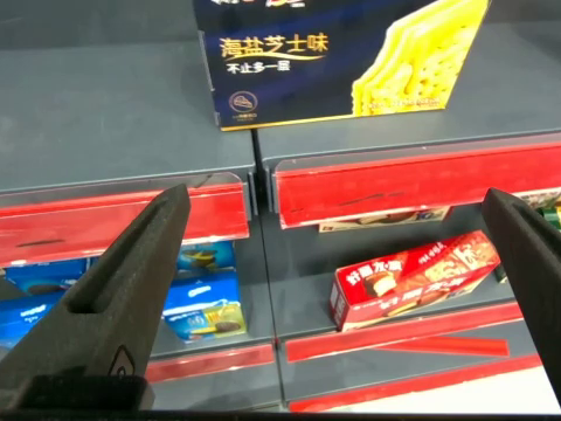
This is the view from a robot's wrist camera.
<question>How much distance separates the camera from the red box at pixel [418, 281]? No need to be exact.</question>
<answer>I'd estimate 0.49 metres.</answer>
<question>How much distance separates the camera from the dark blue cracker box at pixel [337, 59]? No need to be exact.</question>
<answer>I'd estimate 0.21 metres.</answer>
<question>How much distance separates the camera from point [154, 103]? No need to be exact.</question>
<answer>I'd estimate 0.26 metres.</answer>
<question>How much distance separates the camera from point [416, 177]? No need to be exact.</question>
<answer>I'd estimate 0.24 metres.</answer>
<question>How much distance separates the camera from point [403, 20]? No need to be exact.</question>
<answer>I'd estimate 0.19 metres.</answer>
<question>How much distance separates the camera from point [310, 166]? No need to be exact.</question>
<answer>I'd estimate 0.23 metres.</answer>
